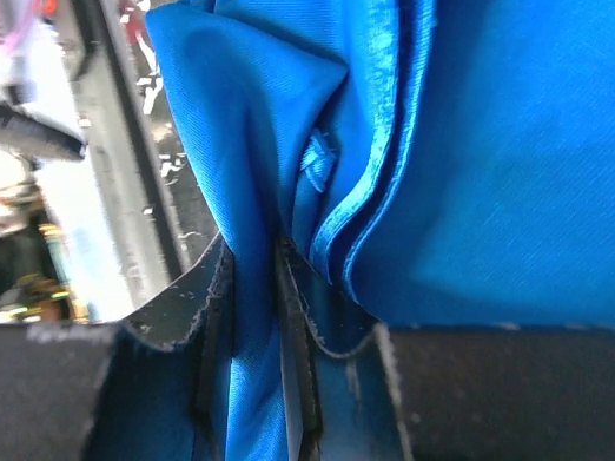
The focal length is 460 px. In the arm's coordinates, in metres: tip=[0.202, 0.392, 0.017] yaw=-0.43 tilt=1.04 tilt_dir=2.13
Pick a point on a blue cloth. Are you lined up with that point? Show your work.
Blue cloth: at (444, 166)
Where the gripper would land if lowered vertically: (282, 234)
Error right in the image ≈ 0.058 m
Error up in the image ≈ 0.041 m
Image right, in the arm's axes = (cos(yaw), sin(yaw)) = (cos(-0.43), sin(-0.43)) = (0.909, -0.417)
Image up, in the arm's axes = (-sin(yaw), cos(yaw)) = (0.417, 0.909)
Move = error right * image right + error up * image up = 0.058 * (0.909, -0.417) + 0.041 * (0.417, 0.909) = (0.070, 0.013) m
Goal = tip + move = (0.202, 0.392) + (0.070, 0.013) = (0.272, 0.405) m
Distance to move = sqrt(0.070^2 + 0.013^2) = 0.071 m
Lined up (within 0.02 m)? 0.071 >= 0.02, so no
